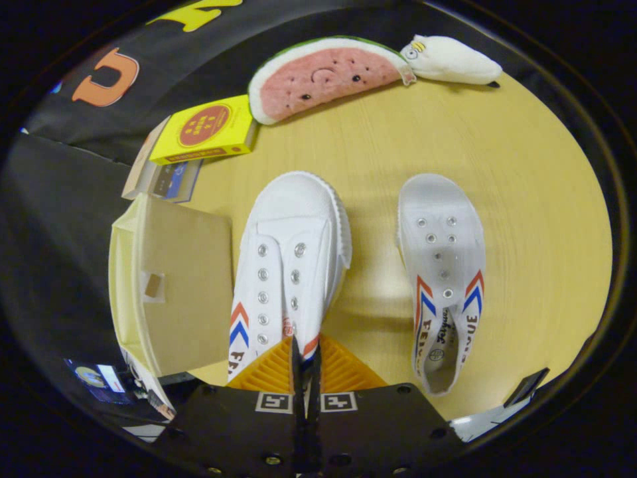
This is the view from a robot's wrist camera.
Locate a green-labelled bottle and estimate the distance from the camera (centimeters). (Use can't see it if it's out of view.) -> can't see it
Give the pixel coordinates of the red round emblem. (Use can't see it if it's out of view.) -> (208,129)
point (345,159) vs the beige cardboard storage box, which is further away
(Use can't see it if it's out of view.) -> Seen from the camera, of point (345,159) and the beige cardboard storage box the further one is point (345,159).
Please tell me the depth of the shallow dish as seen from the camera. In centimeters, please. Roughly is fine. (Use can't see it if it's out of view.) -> can't see it
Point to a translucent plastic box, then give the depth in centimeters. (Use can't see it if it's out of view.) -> can't see it
